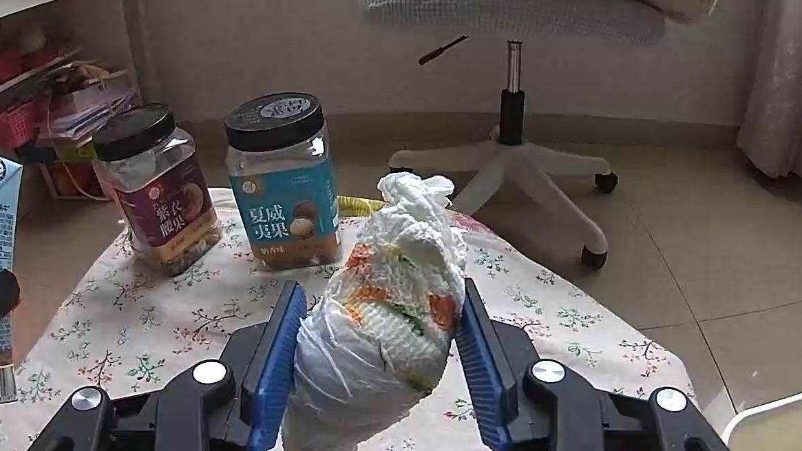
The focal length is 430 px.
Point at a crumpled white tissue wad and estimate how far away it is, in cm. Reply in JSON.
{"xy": [382, 324], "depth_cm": 10.2}
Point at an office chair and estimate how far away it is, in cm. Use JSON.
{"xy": [520, 1], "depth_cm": 51.1}
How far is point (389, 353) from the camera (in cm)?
9.7
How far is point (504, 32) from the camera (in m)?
0.54
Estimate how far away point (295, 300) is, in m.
0.11
